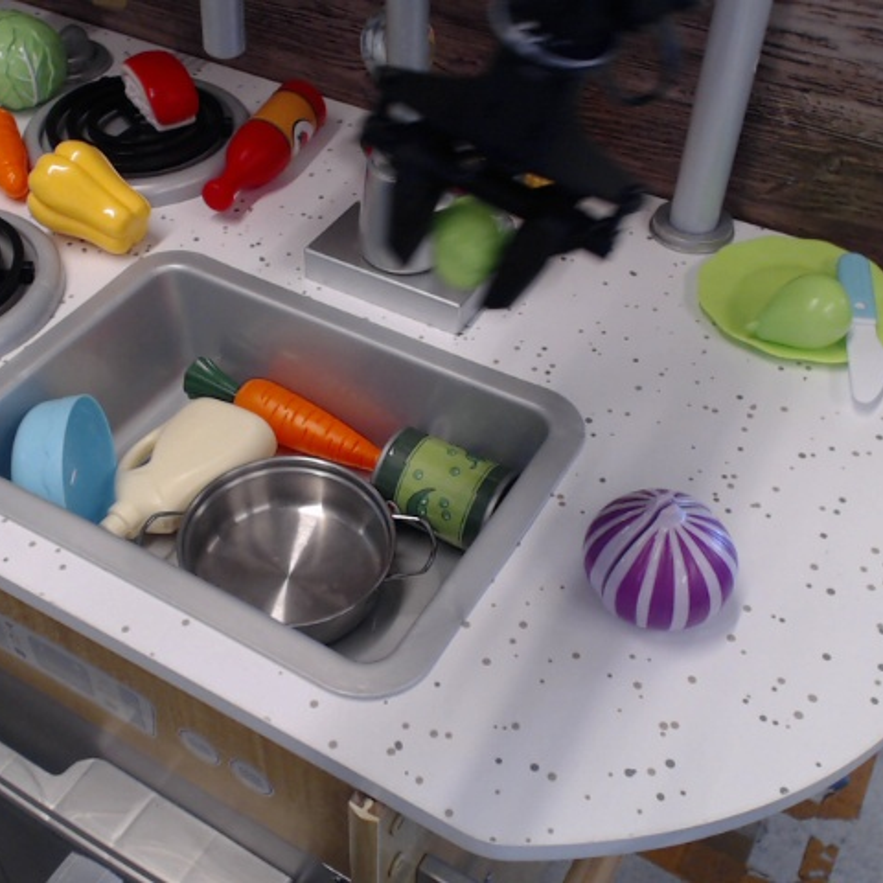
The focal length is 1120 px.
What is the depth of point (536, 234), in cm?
39.0
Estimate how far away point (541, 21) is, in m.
0.34
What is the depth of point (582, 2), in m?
0.32
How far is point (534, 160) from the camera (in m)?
0.37
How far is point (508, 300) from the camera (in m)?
0.42
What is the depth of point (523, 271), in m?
0.40
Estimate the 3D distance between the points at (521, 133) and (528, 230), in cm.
3.6
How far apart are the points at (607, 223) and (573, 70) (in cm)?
6.6
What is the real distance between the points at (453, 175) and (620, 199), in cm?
6.0
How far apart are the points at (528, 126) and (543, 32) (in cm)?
3.3
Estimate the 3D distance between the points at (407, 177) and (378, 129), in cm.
2.1
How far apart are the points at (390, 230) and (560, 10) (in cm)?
11.3
